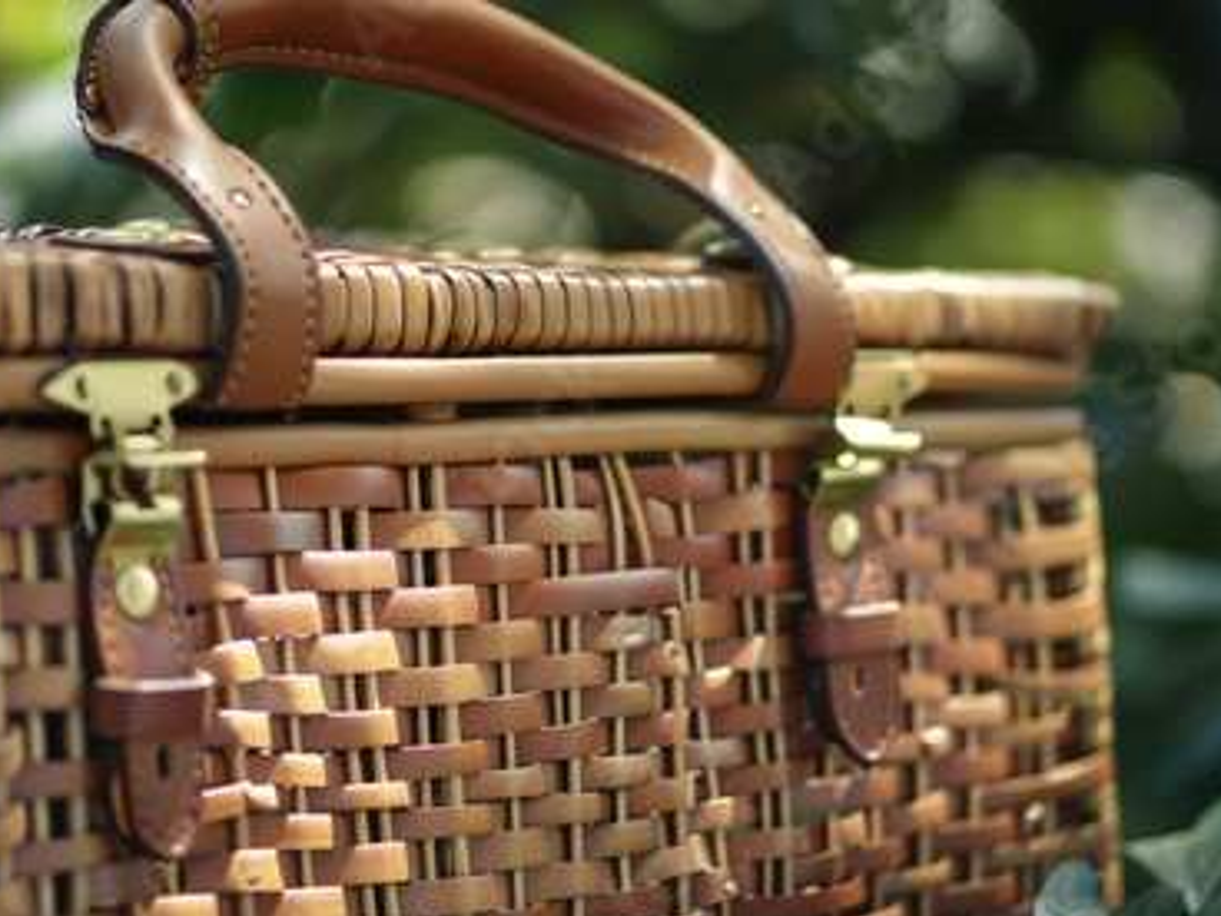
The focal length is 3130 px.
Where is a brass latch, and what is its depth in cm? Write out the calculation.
Location: (131, 466)
Edge pixels: (121, 363), (144, 618)
Span in pixels = √((144 − 121)² + (618 − 363)²) = 256 px
Actual span ≈ 6.7 cm
Depth = focal length × actual span ÷ span in pixels = 3130 × 6.7 ÷ 256 = 81.9 cm
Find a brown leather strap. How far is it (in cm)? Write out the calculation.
Location: (150, 711)
Edge pixels: (104, 542), (167, 857)
Span in pixels = √((167 − 104)² + (857 − 542)²) = 321 px
Actual span ≈ 8.4 cm
Depth = focal length × actual span ÷ span in pixels = 3130 × 8.4 ÷ 321 = 81.9 cm
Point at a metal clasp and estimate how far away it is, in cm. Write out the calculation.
Location: (867, 429)
Edge pixels: (831, 506), (904, 353)
Span in pixels = √((904 − 831)² + (506 − 353)²) = 170 px
Actual span ≈ 5.2 cm
Depth = focal length × actual span ÷ span in pixels = 3130 × 5.2 ÷ 170 = 95.7 cm
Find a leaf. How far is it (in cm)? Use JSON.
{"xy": [1212, 844], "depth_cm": 99.8}
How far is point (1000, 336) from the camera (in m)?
1.018
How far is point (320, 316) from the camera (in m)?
0.840
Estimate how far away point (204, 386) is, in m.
0.828
